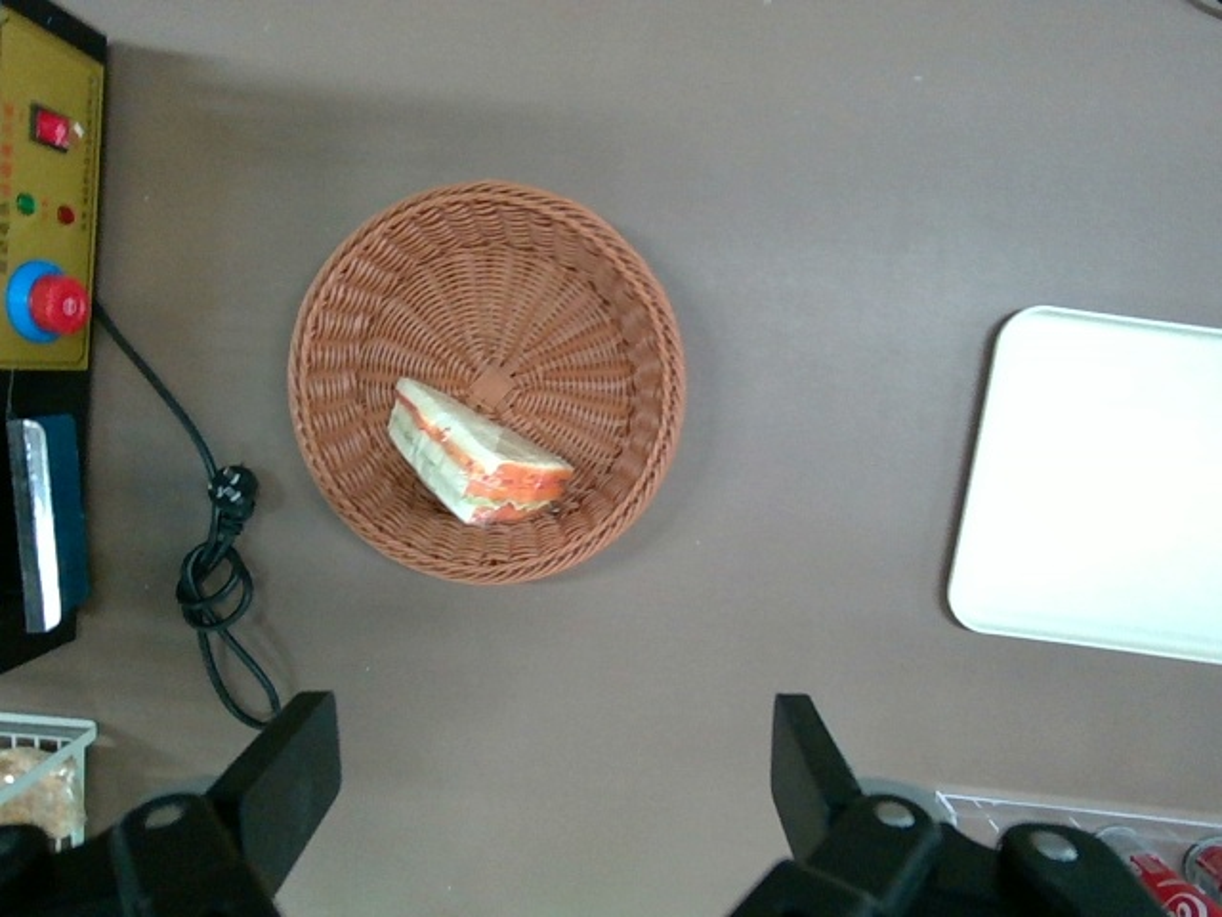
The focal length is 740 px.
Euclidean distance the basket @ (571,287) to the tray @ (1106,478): 448 mm.
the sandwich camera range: 483 mm.
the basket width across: 290 mm.
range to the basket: 568 mm.
